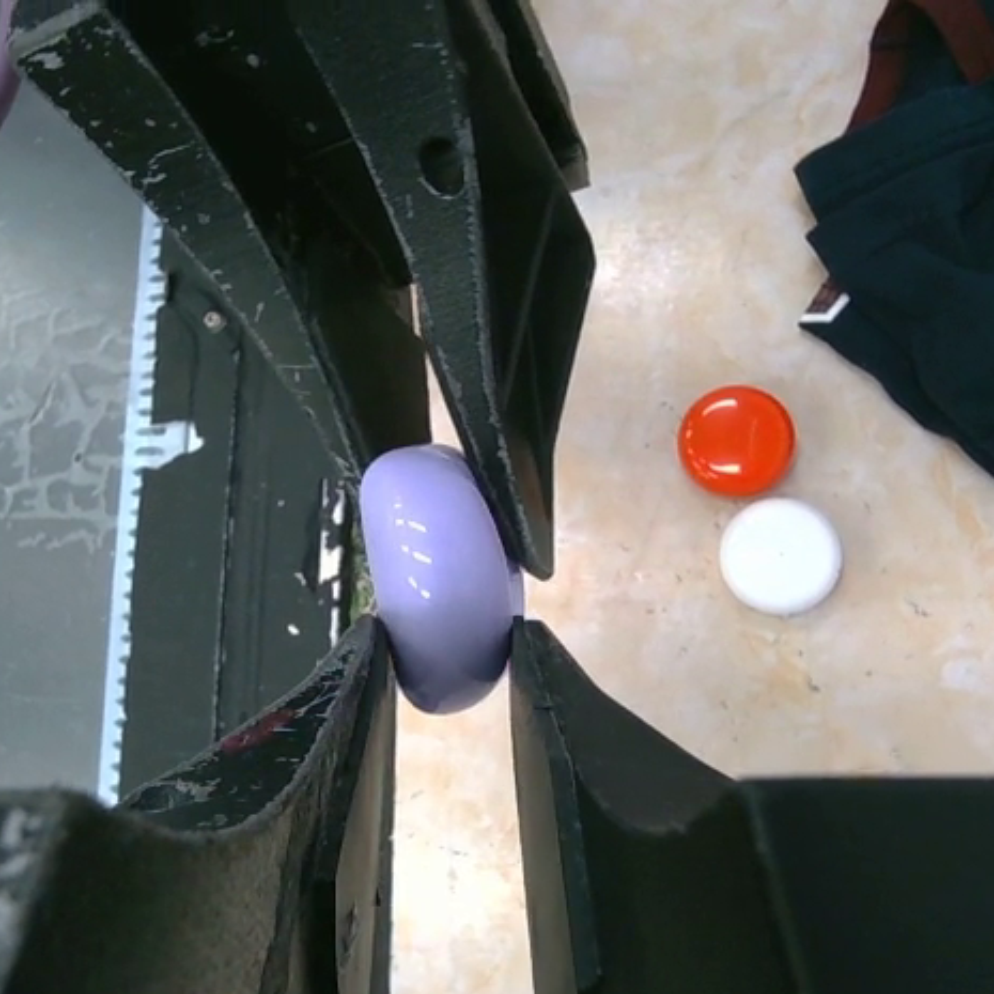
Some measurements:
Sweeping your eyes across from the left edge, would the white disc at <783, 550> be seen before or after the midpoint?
After.

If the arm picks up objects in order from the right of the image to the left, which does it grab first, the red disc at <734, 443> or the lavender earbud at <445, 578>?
The red disc.

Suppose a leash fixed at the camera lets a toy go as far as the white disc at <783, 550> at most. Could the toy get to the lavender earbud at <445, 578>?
Yes.

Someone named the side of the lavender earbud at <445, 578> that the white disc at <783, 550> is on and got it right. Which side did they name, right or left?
Right.

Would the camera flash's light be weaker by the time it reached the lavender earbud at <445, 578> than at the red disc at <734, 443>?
No.

